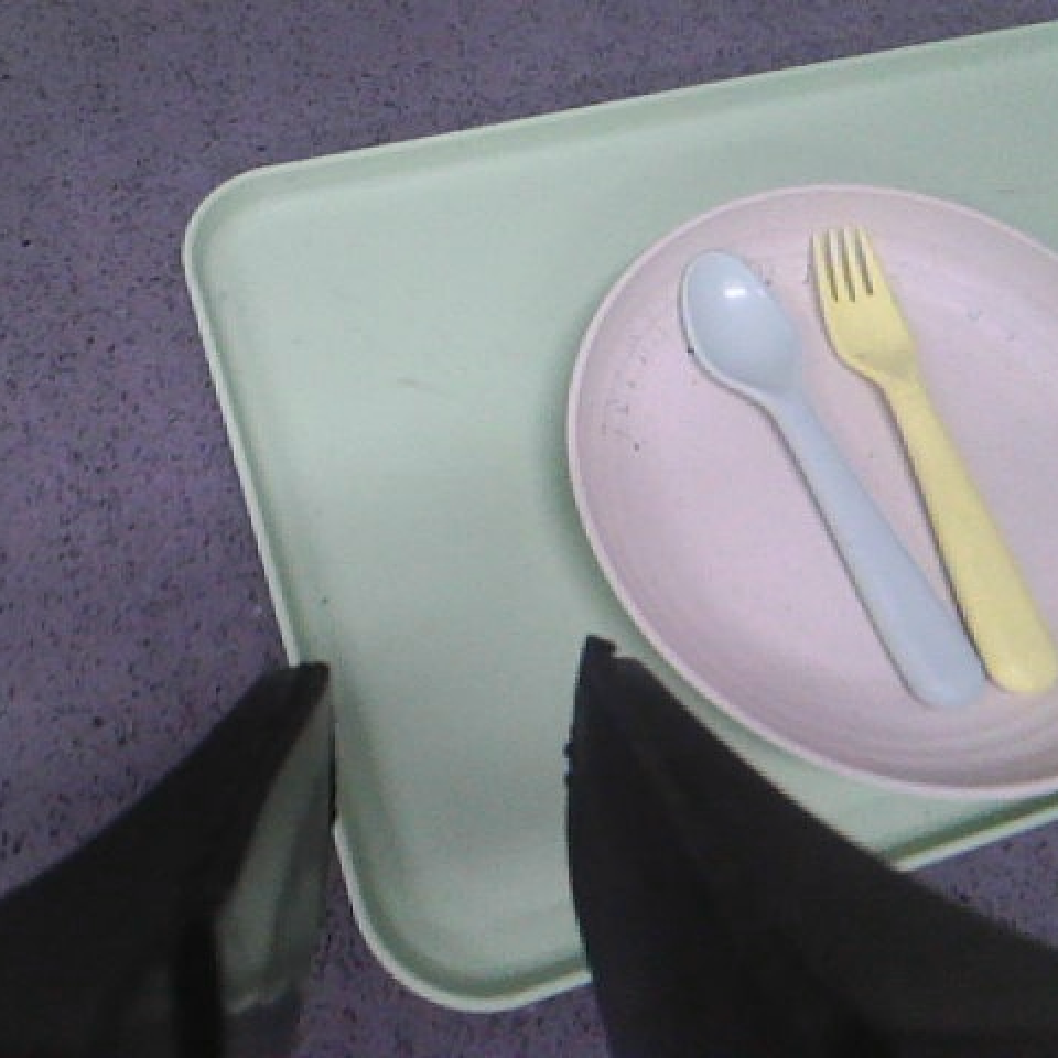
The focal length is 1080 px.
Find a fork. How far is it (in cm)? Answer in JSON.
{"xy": [869, 331], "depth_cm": 36.2}
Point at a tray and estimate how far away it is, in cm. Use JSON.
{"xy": [397, 296], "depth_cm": 36.0}
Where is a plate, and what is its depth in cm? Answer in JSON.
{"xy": [706, 534], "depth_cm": 33.2}
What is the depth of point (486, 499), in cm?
33.4
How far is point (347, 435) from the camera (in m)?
0.339
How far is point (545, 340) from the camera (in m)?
0.358
